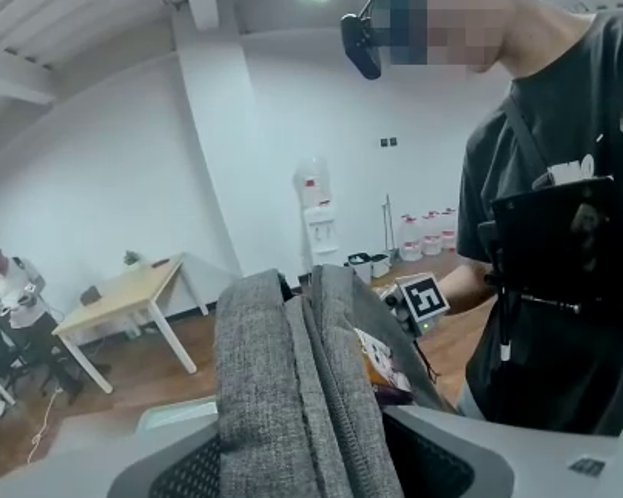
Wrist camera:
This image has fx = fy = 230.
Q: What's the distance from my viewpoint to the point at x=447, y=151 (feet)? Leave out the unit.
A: 9.0
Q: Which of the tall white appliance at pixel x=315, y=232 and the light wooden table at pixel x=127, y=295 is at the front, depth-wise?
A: light wooden table
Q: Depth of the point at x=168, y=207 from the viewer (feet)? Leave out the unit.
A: 6.8
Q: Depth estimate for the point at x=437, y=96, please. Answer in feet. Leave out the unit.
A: 8.2
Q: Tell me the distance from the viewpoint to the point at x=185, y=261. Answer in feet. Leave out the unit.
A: 7.3
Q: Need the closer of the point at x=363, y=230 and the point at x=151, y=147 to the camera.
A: point at x=151, y=147
